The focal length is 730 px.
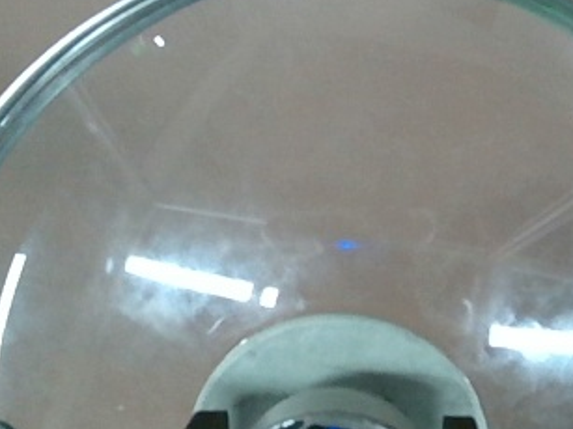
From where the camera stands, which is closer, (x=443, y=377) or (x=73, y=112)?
(x=443, y=377)

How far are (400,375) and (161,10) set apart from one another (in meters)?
0.114

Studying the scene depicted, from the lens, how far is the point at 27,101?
20.1 cm

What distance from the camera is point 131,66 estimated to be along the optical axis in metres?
0.215

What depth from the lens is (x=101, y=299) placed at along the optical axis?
23.2cm

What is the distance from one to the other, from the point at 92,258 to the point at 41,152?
3.6 cm

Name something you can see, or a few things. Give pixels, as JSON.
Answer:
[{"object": "lid", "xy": [338, 122]}]

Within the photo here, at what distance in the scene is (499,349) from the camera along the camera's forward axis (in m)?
0.269

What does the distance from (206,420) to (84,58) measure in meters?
0.105

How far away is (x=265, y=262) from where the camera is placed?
0.233 m

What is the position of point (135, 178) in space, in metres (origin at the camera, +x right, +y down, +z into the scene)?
(-0.045, -0.011, 0.228)

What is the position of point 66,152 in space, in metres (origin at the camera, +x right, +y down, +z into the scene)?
(-0.062, -0.018, 0.216)

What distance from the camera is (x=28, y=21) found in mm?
426

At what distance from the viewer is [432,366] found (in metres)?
0.157

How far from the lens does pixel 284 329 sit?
0.536 ft

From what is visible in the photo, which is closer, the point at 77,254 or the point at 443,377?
the point at 443,377

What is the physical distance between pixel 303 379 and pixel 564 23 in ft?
0.369

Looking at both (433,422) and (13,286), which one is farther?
(13,286)
